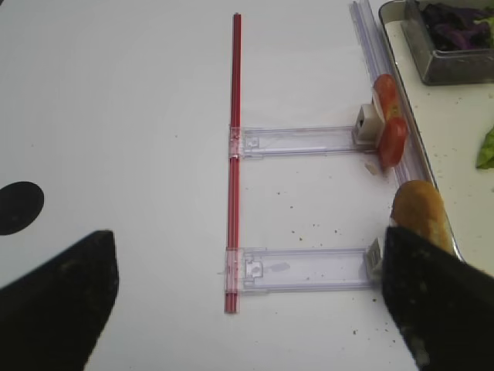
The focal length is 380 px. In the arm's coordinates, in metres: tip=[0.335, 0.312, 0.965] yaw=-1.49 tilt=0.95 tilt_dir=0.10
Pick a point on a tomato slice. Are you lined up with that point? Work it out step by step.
Tomato slice: at (391, 144)
Where the gripper would land, going straight down: (254, 351)
Error right in the image ≈ 0.128 m
Error up in the image ≈ 0.161 m
Image right, in the arm's axes = (cos(yaw), sin(yaw)) = (cos(-1.49), sin(-1.49)) = (0.081, -0.997)
Image up, in the arm's axes = (-sin(yaw), cos(yaw)) = (0.997, 0.081)
Move = error right · image right + error up · image up = 0.128 · (0.081, -0.997) + 0.161 · (0.997, 0.081) = (0.171, -0.115) m
New position = tip + move = (0.335, 0.312) + (0.171, -0.115) = (0.506, 0.197) m
Length of the move = √(0.171² + (-0.115)²) = 0.206 m
Lined up (within 0.02 m)? 0.206 ≥ 0.02, so no
